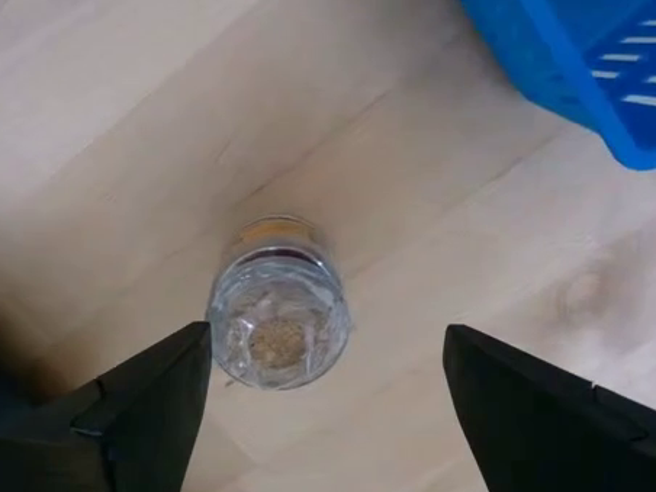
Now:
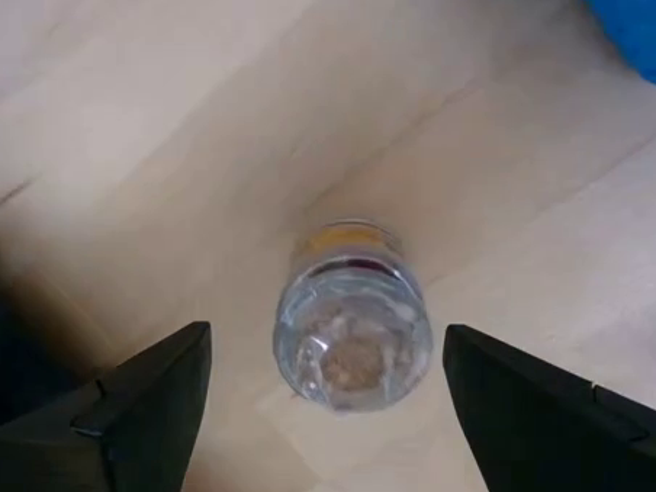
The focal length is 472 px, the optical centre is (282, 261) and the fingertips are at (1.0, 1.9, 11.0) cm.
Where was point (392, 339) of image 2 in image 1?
[312, 319]
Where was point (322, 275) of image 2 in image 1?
[250, 263]
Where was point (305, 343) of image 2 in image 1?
[234, 324]
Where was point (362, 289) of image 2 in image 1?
[286, 275]
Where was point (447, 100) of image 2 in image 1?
[365, 108]
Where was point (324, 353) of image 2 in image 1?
[251, 333]
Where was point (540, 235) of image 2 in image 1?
[447, 231]
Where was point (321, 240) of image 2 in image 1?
[250, 233]
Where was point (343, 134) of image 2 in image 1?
[271, 136]
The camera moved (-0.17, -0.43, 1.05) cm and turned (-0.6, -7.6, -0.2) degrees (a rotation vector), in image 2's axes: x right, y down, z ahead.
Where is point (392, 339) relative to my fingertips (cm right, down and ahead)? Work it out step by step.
Same point in image 1: (312, 319)
Lens distortion: small
With the camera's turn undone = (312, 319) rotated by (0.6, 7.6, 0.2) degrees = (375, 315)
Parallax in y = 315 - 339 = -24 px
Pixels from centre = 315 - 261 = 54 px
Depth = (focal length × move down - pixels from centre × move ahead) / parallax = (472 × (-0.43) - 54 × 1.05) / (-24) = (-202.96 - 56.7) / (-24) = -259.66 / (-24) = 10.8 cm
Right of the camera = (x - centre x) × depth / focal length = (392 - 282) × 10.8 / 472 = 2.5 cm
Down from the camera = (y - centre y) × depth / focal length = (339 - 261) × 10.8 / 472 = 1.8 cm
Offset = (right, down, depth) - fingertips = (2.5, 1.8, 10.8) - (1.0, 1.9, 11.0) = (1.5, -0.1, -0.2) cm
Between the fingers? yes
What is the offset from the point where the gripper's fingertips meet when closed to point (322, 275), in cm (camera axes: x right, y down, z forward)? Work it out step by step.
Same point in image 1: (250, 263)
Lens distortion: small
With the camera's turn undone = (250, 263) rotated by (0.6, 7.6, 0.2) degrees = (313, 258)
Parallax in y = 258 - 275 = -17 px
Pixels from centre = 258 - 261 = -3 px
Depth = (focal length × move down - pixels from centre × move ahead) / parallax = (472 × (-0.43) - (-3) × 1.05) / (-17) = (-202.96 - (-3.15)) / (-17) = -199.81 / (-17) = 11.8 cm
Right of the camera = (x - centre x) × depth / focal length = (322 - 282) × 11.8 / 472 = 1.0 cm
Down from the camera = (y - centre y) × depth / focal length = (275 - 261) × 11.8 / 472 = 0.4 cm
Offset = (right, down, depth) - fingertips = (1.0, 0.4, 11.8) - (1.0, 1.9, 11.0) = (0.0, -1.5, 0.8) cm
Between the fingers? maybe
